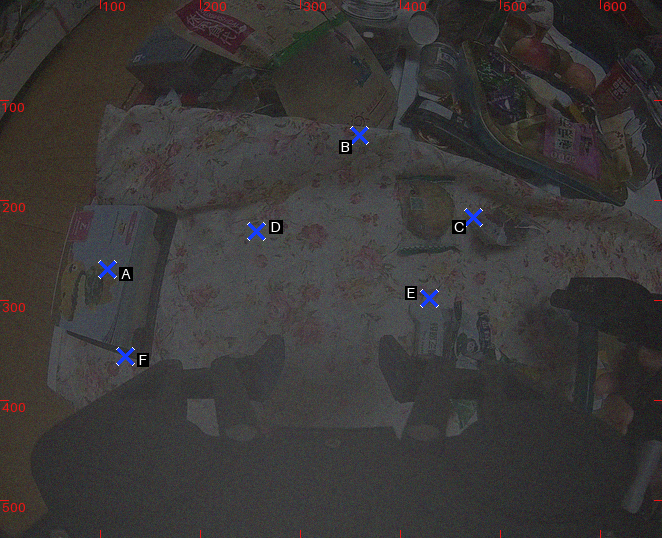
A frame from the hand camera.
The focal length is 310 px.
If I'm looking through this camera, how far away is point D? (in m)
0.297 m.

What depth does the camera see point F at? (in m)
0.257 m.

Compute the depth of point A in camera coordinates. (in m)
0.238 m.

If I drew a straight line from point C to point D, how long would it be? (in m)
0.227 m.

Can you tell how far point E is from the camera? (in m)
0.288 m.

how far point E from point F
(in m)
0.315 m.

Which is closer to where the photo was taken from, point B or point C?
Point B.

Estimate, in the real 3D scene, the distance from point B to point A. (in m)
0.271 m.

